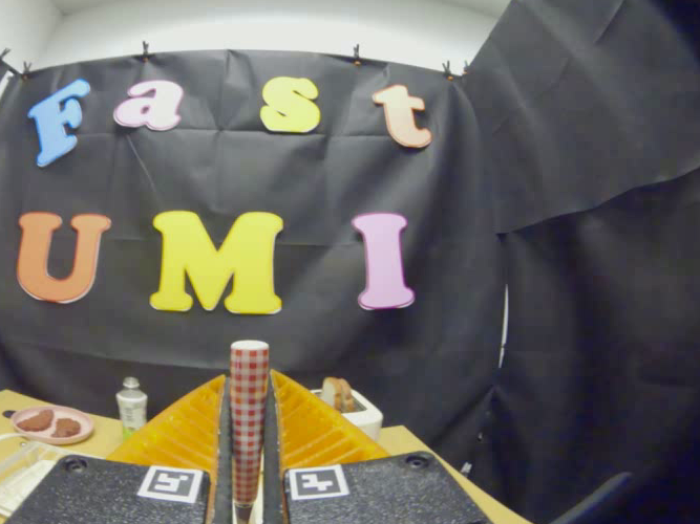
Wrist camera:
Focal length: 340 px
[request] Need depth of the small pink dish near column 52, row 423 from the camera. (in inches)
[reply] Close to 18.0 in.
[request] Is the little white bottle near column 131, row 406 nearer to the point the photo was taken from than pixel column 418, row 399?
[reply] Yes
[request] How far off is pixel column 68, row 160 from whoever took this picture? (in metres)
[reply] The depth is 0.690 m.
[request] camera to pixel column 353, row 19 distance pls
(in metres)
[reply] The depth is 1.175 m.
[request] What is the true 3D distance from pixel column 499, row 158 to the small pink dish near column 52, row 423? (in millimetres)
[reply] ~1520 mm
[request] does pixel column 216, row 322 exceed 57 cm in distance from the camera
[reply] Yes
